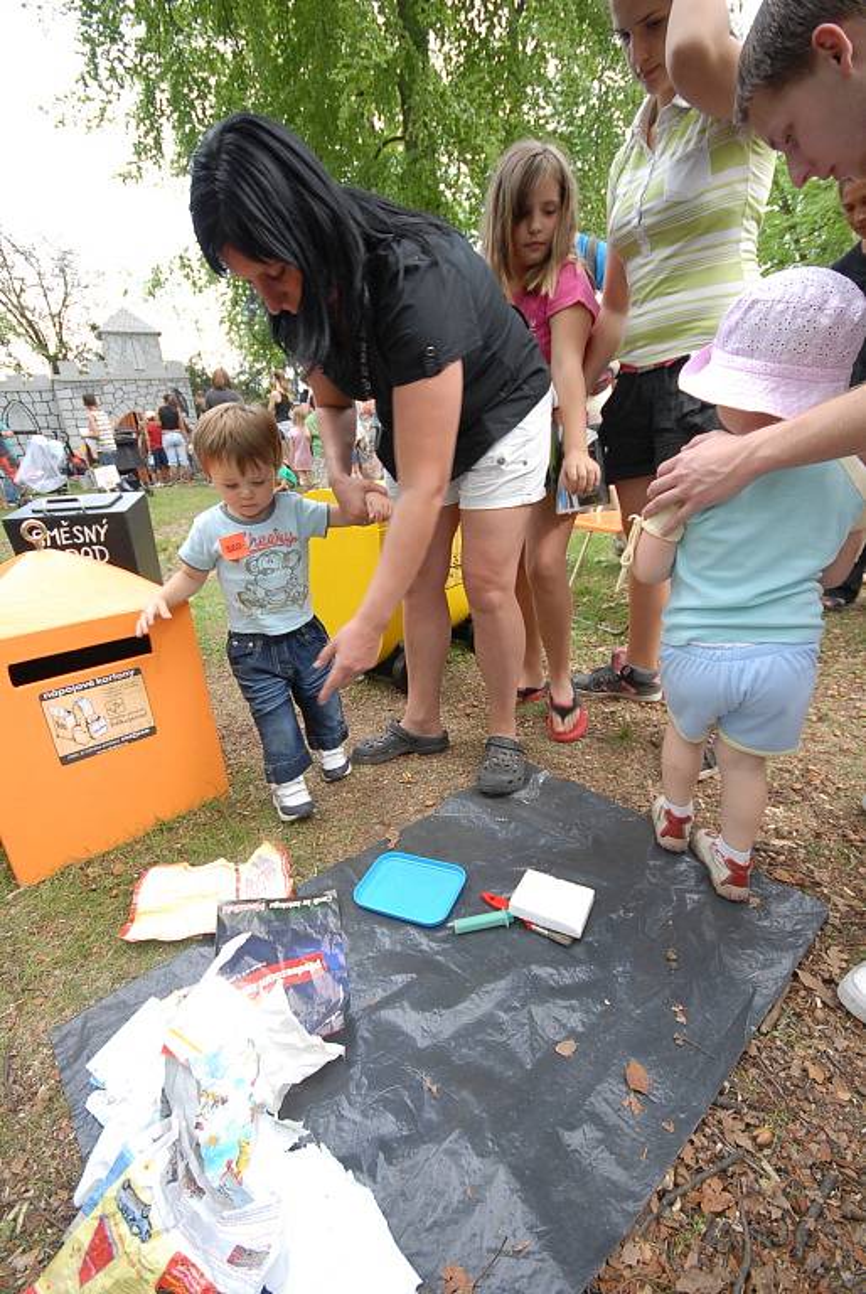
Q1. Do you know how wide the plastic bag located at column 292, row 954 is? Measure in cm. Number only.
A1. 24.6

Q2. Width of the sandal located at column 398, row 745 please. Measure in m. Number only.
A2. 0.096

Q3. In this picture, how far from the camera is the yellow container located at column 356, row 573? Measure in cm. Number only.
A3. 217.3

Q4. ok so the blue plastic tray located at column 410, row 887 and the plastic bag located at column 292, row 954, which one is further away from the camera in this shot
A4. blue plastic tray

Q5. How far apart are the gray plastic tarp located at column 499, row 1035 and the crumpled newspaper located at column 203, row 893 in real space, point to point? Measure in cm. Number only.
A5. 61.7

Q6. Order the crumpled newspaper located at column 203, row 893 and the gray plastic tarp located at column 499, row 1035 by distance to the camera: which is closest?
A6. gray plastic tarp

